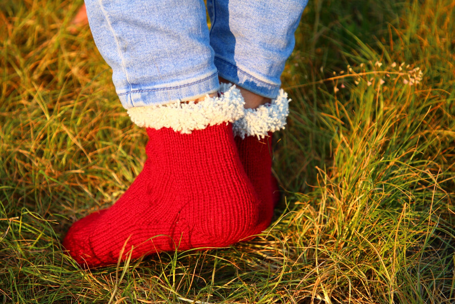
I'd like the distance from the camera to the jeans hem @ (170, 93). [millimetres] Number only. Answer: 574
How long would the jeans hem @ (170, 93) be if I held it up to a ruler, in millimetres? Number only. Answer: 120
